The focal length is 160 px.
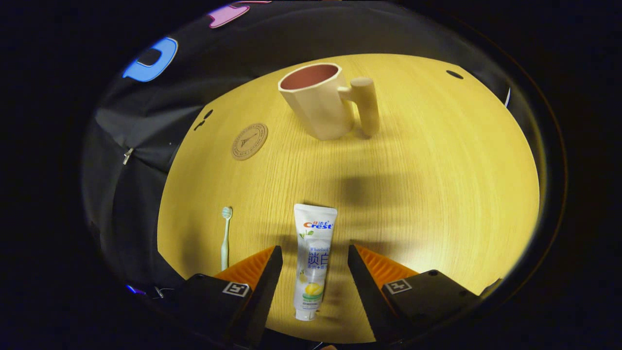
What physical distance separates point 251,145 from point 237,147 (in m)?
0.041

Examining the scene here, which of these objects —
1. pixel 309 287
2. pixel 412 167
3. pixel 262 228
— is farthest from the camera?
pixel 262 228

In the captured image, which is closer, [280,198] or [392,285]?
[392,285]

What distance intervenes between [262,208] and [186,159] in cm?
41.0

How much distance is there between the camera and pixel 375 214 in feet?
0.484

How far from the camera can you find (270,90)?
33.9 cm

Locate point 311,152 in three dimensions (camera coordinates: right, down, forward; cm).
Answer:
(0.0, -4.0, 20.7)

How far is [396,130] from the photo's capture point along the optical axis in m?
0.175

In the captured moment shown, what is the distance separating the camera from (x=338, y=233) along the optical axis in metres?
0.153

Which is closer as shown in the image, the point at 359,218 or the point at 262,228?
the point at 359,218

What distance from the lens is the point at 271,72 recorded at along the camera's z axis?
1.352 ft

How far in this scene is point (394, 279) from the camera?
0.070 metres

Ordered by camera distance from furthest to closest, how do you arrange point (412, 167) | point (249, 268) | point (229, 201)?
point (229, 201)
point (412, 167)
point (249, 268)

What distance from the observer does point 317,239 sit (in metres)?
0.145

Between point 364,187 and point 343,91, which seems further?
point 364,187

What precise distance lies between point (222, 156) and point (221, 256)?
0.226 metres

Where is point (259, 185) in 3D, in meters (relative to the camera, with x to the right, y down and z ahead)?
(-0.075, 0.011, 0.217)

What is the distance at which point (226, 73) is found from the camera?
1.243 ft

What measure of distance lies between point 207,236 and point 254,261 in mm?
195

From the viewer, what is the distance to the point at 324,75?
6.26 inches

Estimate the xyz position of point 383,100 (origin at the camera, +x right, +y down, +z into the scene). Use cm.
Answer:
(11.7, -14.4, 20.4)

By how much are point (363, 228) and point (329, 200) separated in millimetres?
52

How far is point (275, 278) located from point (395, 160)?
0.601 feet
